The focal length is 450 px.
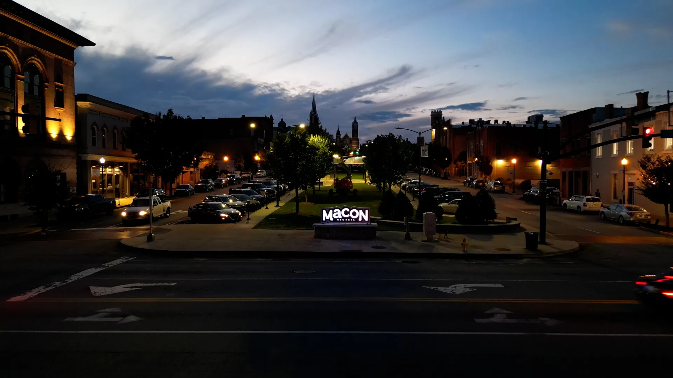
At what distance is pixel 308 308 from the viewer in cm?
1060

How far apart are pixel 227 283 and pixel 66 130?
3549 centimetres

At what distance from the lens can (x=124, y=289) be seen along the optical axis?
12586 millimetres

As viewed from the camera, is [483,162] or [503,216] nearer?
[503,216]

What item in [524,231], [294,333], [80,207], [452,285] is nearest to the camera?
[294,333]

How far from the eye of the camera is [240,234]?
79.5ft

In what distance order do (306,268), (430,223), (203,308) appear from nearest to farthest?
(203,308) < (306,268) < (430,223)

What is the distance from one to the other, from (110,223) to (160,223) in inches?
139

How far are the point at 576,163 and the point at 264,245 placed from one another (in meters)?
44.0

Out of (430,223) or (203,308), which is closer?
(203,308)

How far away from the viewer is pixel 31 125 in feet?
120

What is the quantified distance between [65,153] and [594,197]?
46.4 m

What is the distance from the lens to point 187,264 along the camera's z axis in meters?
17.0

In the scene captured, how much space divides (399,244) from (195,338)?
14.1 metres

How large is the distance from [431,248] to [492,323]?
10837 millimetres

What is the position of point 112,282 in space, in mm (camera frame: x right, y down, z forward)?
(-6747, 2816, 13570)

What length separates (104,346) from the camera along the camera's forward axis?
8.08 metres

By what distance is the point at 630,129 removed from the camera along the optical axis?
21281 millimetres

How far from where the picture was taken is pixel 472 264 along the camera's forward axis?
17.7 meters

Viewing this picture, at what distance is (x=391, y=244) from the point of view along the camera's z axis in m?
21.4

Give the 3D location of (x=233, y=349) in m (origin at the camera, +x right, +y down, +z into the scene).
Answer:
(-1.82, 2.83, 7.95)

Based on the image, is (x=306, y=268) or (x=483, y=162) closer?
(x=306, y=268)

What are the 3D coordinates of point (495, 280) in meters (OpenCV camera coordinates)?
(4.98, 2.88, 14.10)
